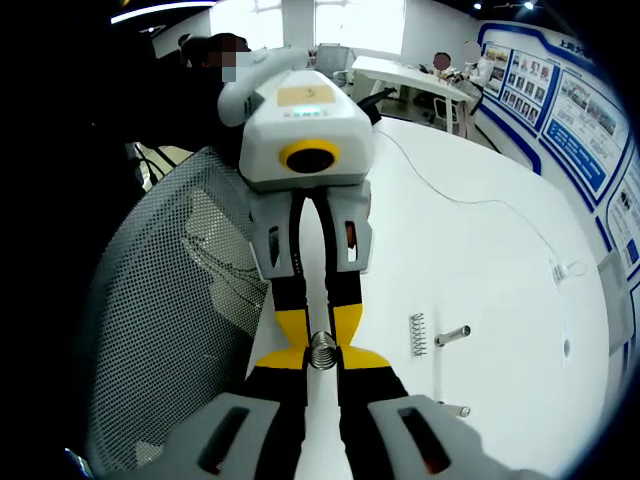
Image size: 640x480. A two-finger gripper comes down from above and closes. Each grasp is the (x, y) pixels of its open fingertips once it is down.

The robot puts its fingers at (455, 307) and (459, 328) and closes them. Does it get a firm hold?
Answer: No

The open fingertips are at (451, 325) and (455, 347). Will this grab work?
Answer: Yes

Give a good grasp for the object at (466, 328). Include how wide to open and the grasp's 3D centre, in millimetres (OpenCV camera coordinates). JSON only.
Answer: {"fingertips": [[441, 321], [460, 352]], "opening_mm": 46, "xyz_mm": [144, 102, 191]}

